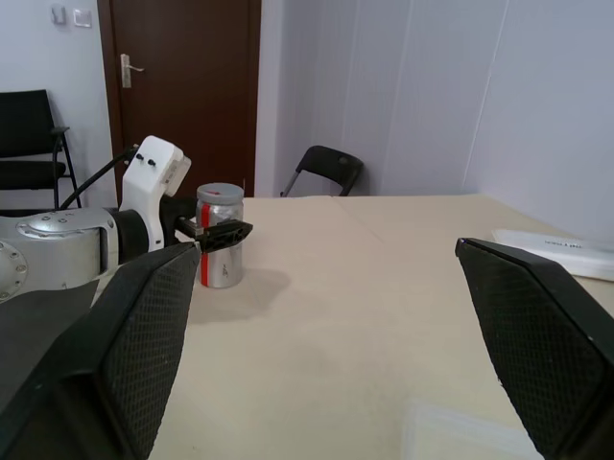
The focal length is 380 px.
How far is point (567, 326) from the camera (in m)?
0.06
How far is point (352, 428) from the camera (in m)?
0.27
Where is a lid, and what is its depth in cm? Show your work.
Pixel: (214, 194)
Endpoints: (197, 194), (244, 194)
Size in pixels = 244 − 197 = 47 px
Actual size ≈ 4.8 cm
Depth = focal length × actual size / size in pixels = 380 × 4.8 / 47 = 38.8 cm
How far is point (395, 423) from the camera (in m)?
0.28
